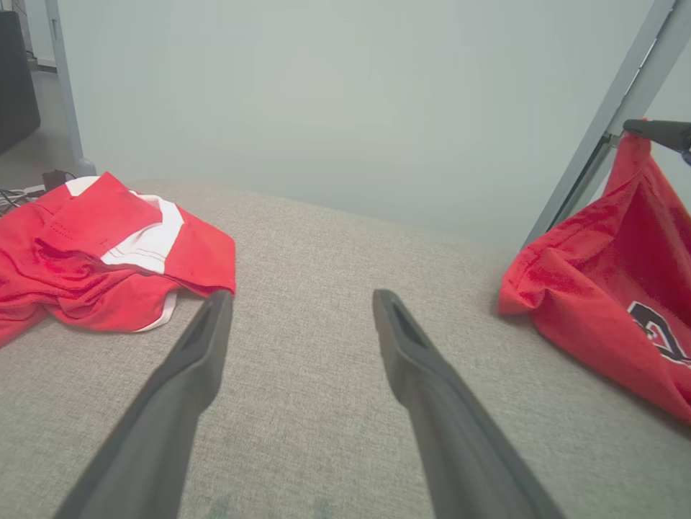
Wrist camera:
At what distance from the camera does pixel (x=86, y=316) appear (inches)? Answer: approx. 7.9 inches
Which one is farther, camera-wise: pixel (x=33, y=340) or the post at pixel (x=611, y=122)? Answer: the post at pixel (x=611, y=122)
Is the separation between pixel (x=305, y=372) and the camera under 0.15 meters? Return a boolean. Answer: false
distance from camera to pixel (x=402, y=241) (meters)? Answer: approx. 0.396 meters
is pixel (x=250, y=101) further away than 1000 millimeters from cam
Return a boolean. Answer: false
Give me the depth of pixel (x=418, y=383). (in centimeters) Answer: approx. 7.5 centimeters
